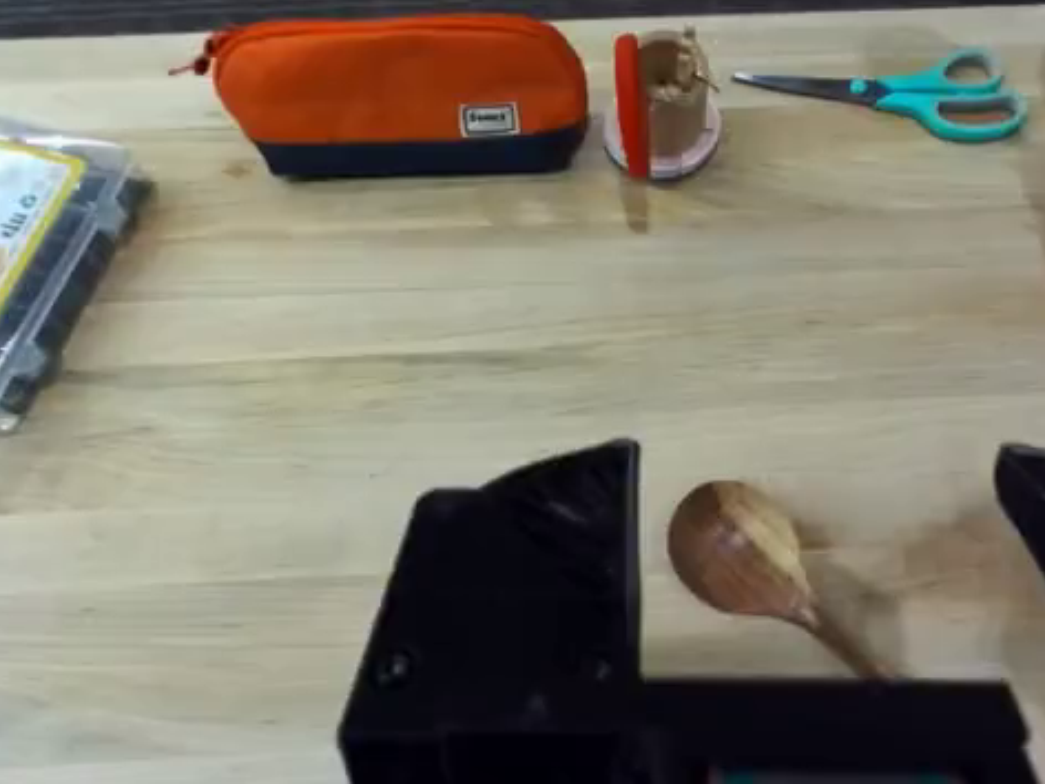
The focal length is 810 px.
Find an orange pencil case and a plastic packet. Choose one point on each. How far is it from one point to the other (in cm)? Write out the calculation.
Orange pencil case: at (448, 94), depth ≈ 50.4 cm
Plastic packet: at (43, 189), depth ≈ 50.9 cm
Gap in the image plane ≈ 26.4 cm
Depth gap = 50.9 - 50.4 = 0.5 cm
Total distance = sqrt(gap in the image plane^2 + depth gap^2) = sqrt(26.4^2 + 0.5^2) = 26.4 cm
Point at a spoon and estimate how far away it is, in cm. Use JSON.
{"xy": [731, 541], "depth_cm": 46.7}
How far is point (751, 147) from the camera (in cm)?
57.1
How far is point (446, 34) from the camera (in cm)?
47.7
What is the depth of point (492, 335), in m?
0.518
